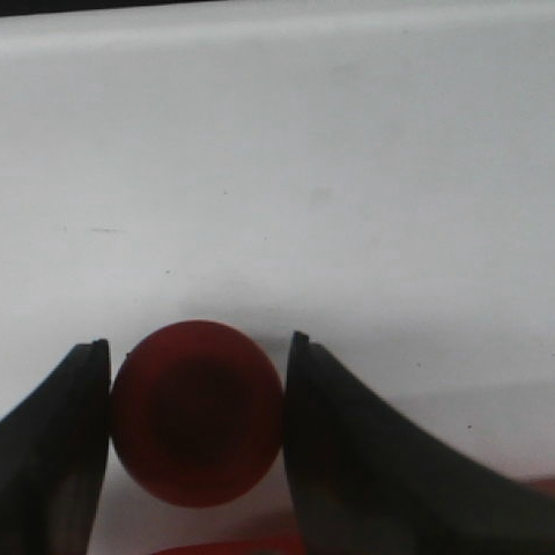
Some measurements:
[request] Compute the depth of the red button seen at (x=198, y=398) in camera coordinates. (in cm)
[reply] 11.5 centimetres
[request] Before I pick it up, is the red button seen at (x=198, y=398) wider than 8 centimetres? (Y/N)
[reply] N
